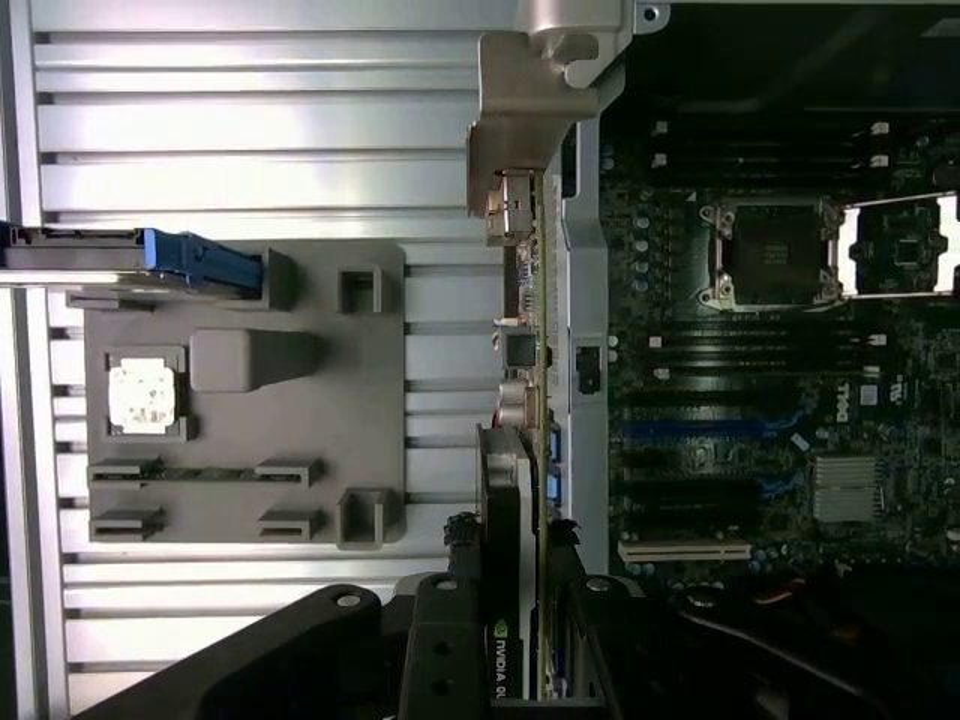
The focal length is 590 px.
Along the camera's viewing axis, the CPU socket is 391 mm out.
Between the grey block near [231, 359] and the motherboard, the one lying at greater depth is the motherboard.
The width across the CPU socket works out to 84 mm.
